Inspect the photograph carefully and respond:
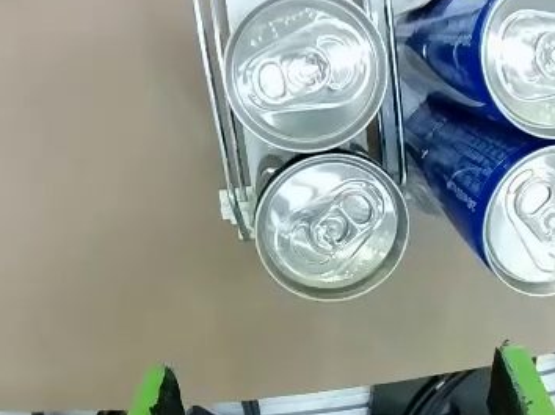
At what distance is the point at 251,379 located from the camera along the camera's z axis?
0.35 metres

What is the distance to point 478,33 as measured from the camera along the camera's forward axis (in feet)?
0.51

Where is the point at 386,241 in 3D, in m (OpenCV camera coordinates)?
(0.037, 0.011, 0.188)

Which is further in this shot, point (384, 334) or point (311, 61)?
point (384, 334)

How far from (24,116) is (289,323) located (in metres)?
0.20

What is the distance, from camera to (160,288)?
0.33 metres

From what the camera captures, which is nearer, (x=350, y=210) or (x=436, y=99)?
(x=350, y=210)

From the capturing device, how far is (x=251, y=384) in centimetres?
35.1

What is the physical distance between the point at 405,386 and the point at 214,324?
0.25 metres

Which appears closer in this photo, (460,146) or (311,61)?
(311,61)

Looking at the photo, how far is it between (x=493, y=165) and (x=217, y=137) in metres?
0.17

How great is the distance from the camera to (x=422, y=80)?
0.879 ft

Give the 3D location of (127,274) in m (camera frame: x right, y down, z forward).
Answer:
(-0.090, 0.040, 0.329)

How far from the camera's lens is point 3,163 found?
0.31 m

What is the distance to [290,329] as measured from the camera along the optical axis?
0.34m

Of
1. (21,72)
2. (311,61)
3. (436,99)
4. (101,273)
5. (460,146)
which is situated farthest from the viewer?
(101,273)

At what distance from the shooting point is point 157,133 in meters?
0.30

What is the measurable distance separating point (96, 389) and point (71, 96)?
0.19 m

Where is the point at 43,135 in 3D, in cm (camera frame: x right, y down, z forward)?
(-13.5, -4.2, 30.5)

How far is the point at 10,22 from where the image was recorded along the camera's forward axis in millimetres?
286

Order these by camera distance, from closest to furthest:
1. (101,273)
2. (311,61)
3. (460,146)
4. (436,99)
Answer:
1. (311,61)
2. (460,146)
3. (436,99)
4. (101,273)

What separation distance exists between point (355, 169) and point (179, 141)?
0.15 metres
